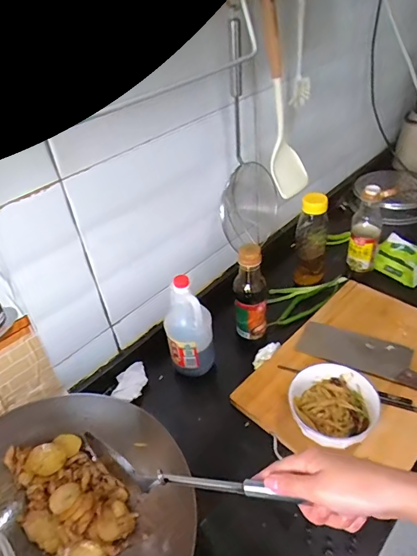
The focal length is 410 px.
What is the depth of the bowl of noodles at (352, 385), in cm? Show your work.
Opposite edges: (289, 404), (381, 404)
Real span ≈ 14.9 cm
Span in the image = 381 - 289 = 92 px
Depth = focal length · real span / span in the image = 410 · 14.9 / 92 = 66.4 cm
